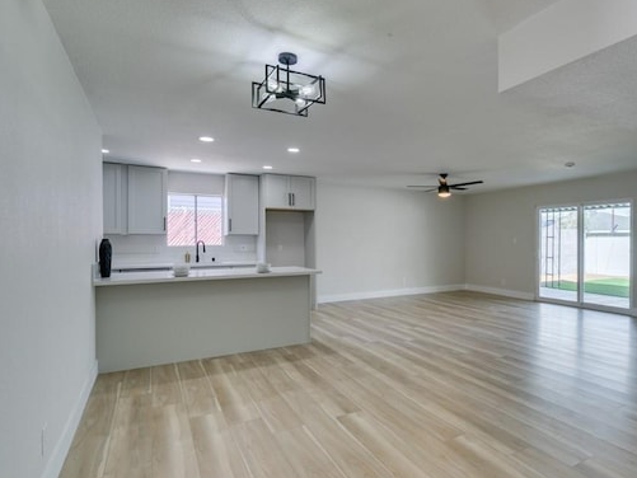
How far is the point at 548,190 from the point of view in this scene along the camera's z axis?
747 centimetres

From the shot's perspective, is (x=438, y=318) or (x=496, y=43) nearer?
(x=496, y=43)

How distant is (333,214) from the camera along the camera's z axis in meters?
7.94

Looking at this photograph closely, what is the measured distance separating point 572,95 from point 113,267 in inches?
243

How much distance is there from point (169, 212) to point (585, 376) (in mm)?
6341

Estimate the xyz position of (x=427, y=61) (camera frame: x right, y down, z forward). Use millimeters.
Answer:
(704, -1132, 2314)

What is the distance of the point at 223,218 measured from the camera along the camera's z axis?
23.2ft

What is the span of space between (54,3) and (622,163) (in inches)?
266

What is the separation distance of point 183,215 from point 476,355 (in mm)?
5241

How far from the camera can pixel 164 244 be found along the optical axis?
665 centimetres

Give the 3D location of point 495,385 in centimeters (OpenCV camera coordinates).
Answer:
(164, 135, 333)

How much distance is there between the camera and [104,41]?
229 centimetres

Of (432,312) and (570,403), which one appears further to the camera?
(432,312)

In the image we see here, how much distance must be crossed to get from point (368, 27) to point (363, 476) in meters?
2.50

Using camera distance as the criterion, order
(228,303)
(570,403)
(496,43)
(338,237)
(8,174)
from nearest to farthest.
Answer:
(8,174)
(496,43)
(570,403)
(228,303)
(338,237)

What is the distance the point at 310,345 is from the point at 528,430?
2765 millimetres

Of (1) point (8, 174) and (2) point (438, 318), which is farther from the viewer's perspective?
(2) point (438, 318)

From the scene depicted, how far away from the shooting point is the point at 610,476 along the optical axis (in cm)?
203

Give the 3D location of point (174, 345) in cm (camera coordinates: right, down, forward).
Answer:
(-154, 115, 428)

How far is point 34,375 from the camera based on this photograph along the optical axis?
186 cm

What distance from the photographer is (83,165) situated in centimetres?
310

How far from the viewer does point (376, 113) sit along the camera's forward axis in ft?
11.0

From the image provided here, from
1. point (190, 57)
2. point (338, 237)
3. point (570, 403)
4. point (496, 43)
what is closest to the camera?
point (496, 43)
